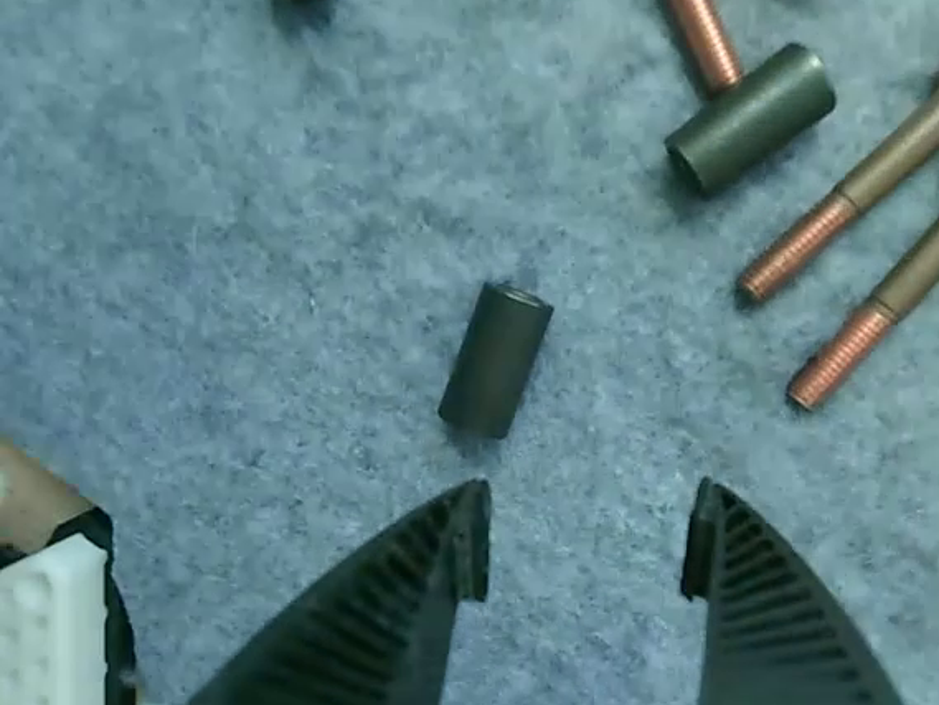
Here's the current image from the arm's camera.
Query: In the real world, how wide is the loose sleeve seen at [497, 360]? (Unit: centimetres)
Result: 1.7 centimetres.
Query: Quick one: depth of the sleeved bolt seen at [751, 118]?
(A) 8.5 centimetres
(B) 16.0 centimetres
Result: B
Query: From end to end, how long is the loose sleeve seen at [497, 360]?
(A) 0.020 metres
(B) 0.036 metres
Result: B
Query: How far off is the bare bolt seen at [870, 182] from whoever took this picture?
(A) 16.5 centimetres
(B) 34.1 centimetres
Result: A
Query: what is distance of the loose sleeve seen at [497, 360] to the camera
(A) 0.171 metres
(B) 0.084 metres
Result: A
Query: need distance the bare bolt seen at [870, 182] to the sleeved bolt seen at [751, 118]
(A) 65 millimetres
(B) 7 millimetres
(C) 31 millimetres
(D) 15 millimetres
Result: C
